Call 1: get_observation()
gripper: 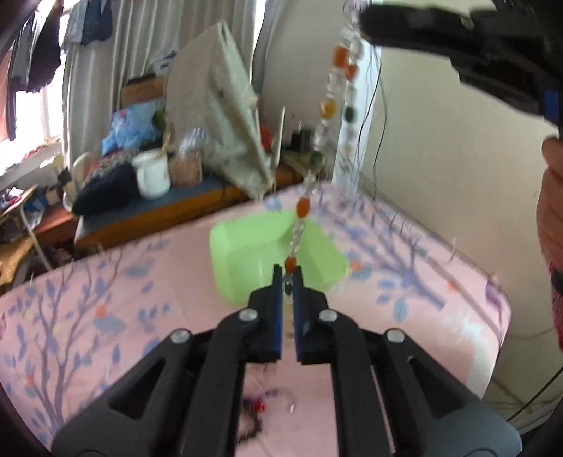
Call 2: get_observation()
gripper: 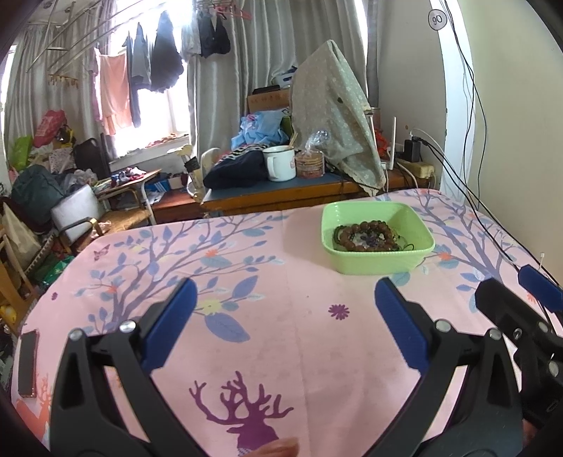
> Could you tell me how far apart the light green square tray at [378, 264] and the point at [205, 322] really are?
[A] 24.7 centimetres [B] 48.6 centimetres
[A] 24.7 centimetres
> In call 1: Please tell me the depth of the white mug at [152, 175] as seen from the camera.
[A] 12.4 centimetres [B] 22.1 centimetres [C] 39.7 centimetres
[C] 39.7 centimetres
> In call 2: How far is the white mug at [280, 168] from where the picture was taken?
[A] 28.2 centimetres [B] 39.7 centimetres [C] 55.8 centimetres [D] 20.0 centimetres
[C] 55.8 centimetres
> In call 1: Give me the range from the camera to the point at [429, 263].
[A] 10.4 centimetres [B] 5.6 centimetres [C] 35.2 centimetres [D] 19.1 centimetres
[C] 35.2 centimetres
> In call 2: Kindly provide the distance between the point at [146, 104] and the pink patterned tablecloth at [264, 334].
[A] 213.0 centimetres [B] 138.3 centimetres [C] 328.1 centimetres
[A] 213.0 centimetres
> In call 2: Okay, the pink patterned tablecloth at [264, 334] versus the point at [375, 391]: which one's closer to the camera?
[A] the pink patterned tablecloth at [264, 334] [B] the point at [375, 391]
[B] the point at [375, 391]
